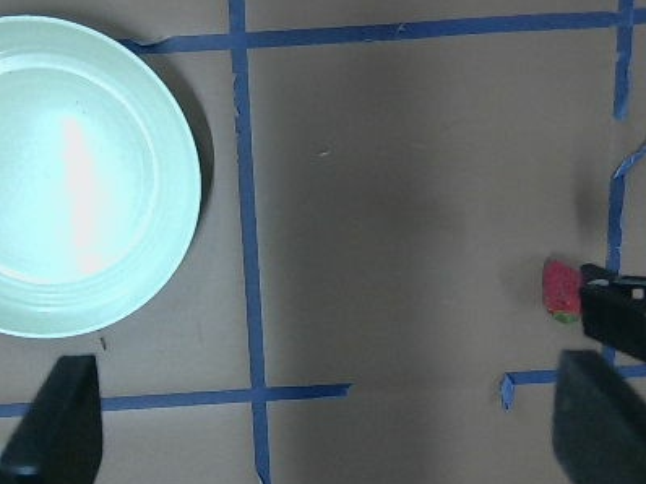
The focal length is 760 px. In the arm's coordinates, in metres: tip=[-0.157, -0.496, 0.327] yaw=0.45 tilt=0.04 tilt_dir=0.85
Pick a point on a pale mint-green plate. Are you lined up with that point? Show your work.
Pale mint-green plate: pixel (36, 168)
Spot straight below the gripper: (281, 152)
Offset right in the picture ≈ -0.153 m
Offset up in the picture ≈ -0.006 m
Picture right, in the arm's axes = (cos(yaw), sin(yaw)) = (cos(0.45), sin(0.45)) = (0.900, 0.435)
Picture up, in the arm's axes = (-sin(yaw), cos(yaw)) = (-0.435, 0.900)
Move = offset right × picture right + offset up × picture up = -0.153 × (0.900, 0.435) + (-0.006) × (-0.435, 0.900) = (-0.135, -0.072) m
Goal = tip + move = (-0.157, -0.496) + (-0.135, -0.072) = (-0.292, -0.568) m
Distance to move = √((-0.135)² + (-0.072)²) = 0.153 m
Lined up (within 0.02 m)? 0.153 ≥ 0.02, so no
